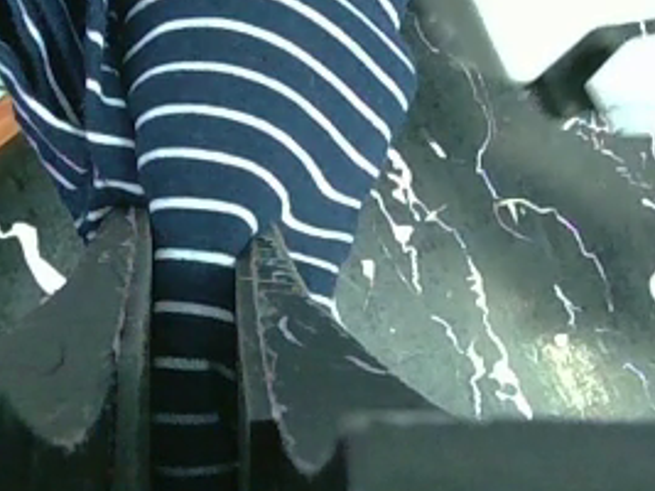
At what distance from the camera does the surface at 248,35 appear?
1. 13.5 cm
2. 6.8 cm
1
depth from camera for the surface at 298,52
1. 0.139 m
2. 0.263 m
1
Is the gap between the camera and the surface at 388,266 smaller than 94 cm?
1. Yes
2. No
1
